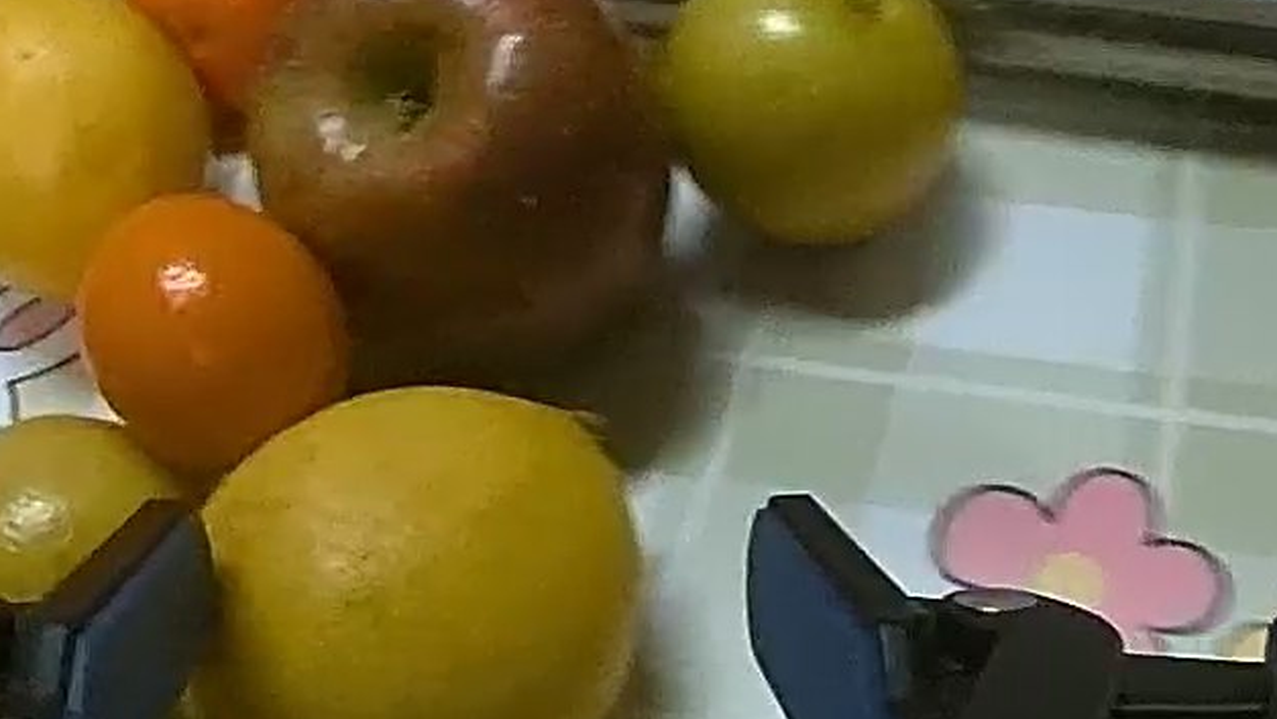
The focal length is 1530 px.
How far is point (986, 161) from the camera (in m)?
0.249
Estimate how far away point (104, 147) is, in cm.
24.8
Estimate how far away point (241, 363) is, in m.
0.191
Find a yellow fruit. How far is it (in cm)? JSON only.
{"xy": [428, 555], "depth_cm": 15.8}
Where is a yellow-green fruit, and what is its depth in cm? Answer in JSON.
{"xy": [813, 86], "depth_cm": 22.1}
